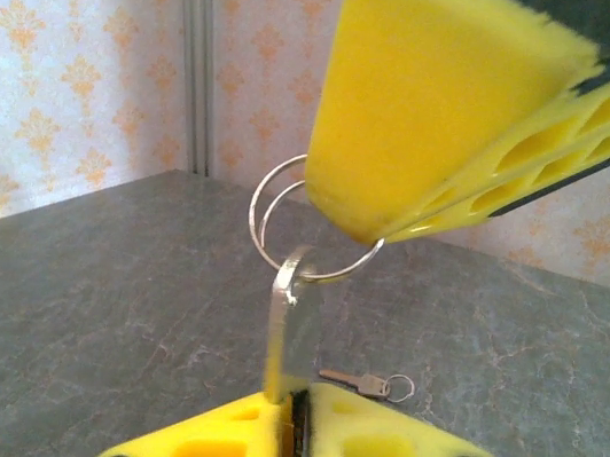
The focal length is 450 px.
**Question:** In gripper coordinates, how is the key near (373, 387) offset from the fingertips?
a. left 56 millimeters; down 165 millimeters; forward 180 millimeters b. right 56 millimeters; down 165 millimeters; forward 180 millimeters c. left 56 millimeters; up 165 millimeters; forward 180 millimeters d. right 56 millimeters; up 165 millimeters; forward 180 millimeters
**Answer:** b

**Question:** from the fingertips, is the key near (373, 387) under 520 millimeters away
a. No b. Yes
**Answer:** b

